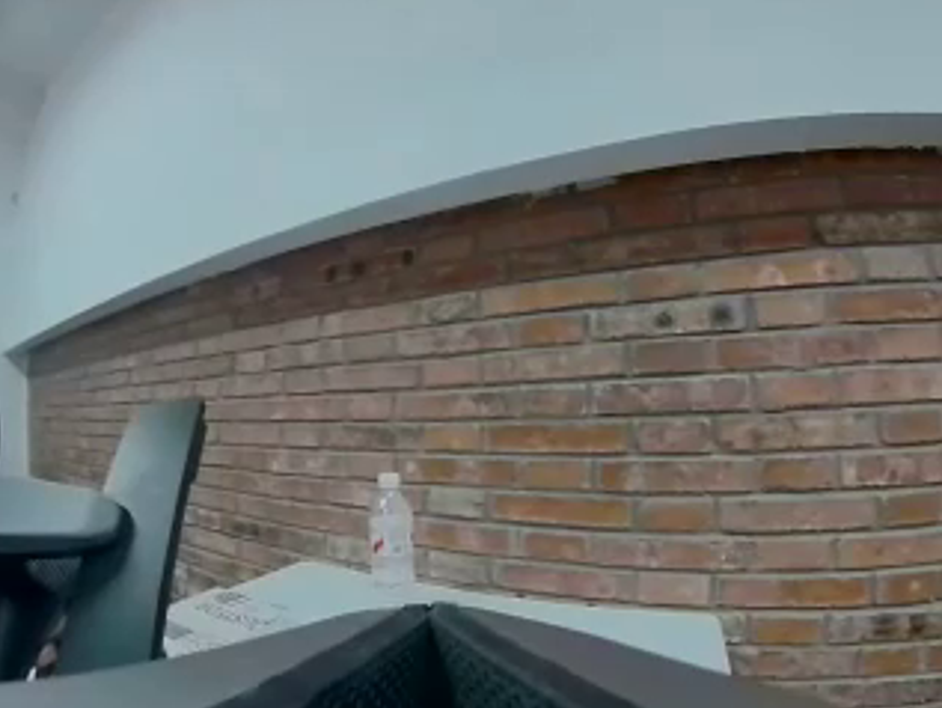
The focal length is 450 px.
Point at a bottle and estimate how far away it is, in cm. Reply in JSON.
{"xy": [387, 551], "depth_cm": 66.1}
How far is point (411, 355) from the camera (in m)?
0.850
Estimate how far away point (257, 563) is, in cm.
104.1
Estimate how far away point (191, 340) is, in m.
1.210
